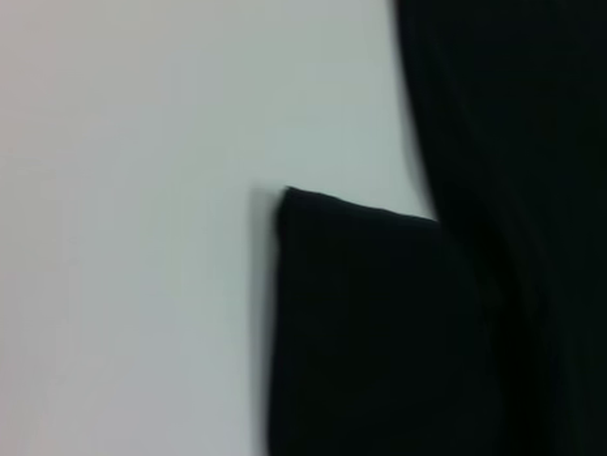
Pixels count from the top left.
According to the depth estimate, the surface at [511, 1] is 45.7 cm from the camera.
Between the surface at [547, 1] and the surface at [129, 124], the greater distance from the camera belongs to the surface at [547, 1].
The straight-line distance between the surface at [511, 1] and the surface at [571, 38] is 4.8 cm.
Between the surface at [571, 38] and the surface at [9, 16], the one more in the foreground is the surface at [9, 16].
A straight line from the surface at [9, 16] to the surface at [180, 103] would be 5.6 cm long.
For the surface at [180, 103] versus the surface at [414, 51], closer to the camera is the surface at [180, 103].
